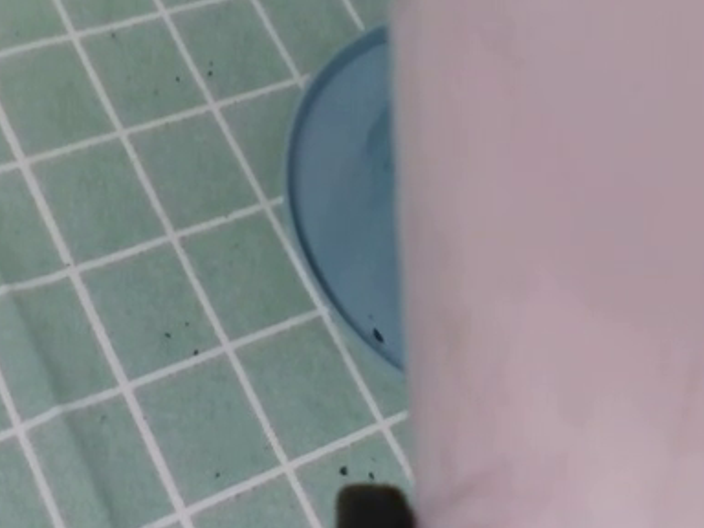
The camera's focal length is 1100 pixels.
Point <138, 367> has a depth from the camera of 0.413 m.
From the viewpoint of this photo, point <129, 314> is 0.422 m away.
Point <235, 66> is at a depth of 0.490 m.
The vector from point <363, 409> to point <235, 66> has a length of 0.166 m.
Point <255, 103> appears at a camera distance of 0.484 m.
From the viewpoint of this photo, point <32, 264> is 0.419 m away.
